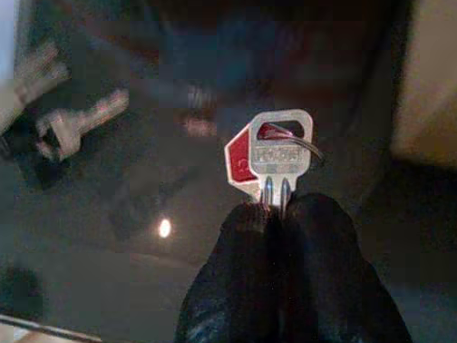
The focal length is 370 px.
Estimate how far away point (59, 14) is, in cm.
18.5
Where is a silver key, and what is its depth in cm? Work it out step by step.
Location: (274, 158)
Edges: (249, 159), (309, 161)
Apparent size = √((309 - 249)² + (161 - 159)²) = 60 px
Actual size ≈ 1.6 cm
Distance from the camera = focal length · actual size / apparent size = 370 · 1.6 / 60 = 9.9 cm
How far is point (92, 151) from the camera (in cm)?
15.7
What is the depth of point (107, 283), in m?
0.140
